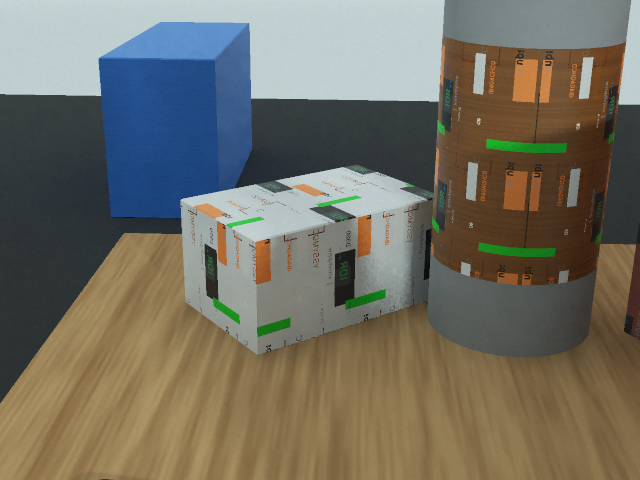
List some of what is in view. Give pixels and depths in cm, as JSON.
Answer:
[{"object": "box", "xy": [306, 254], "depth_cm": 44.9}]

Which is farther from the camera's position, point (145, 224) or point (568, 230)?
point (145, 224)

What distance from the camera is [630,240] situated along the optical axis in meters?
2.746

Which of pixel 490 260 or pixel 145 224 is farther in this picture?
pixel 145 224

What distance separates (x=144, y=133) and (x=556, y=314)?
2.479m

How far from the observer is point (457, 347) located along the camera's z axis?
0.461 meters

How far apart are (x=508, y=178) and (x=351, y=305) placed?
11.3 centimetres

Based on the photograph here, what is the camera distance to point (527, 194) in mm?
421

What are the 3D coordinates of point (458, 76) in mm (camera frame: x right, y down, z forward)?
(66, -78, 424)

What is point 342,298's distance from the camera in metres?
0.473

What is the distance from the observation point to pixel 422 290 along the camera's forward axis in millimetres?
508

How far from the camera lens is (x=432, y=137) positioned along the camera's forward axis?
394.1 centimetres

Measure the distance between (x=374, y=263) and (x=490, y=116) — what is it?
4.25 inches

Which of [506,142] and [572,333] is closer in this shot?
[506,142]

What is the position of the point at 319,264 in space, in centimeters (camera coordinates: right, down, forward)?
(0.0, 1.3, 45.6)

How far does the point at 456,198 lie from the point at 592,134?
0.071m

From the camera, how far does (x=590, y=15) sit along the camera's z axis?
394 millimetres

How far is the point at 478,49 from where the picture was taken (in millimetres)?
410
